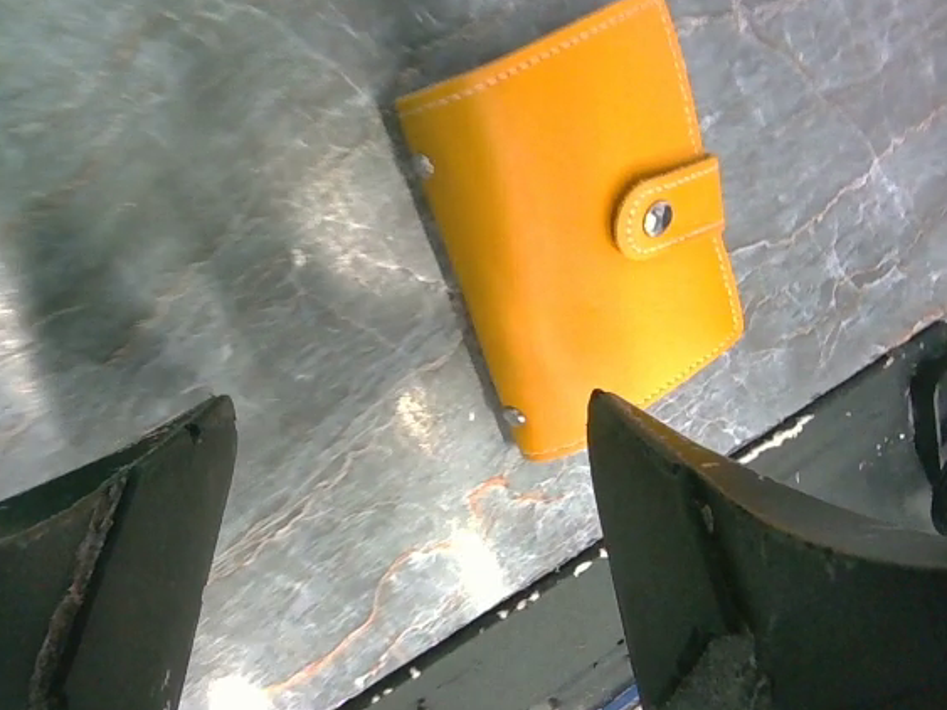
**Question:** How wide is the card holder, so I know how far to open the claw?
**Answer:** 77 millimetres

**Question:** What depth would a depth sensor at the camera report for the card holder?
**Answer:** 162 millimetres

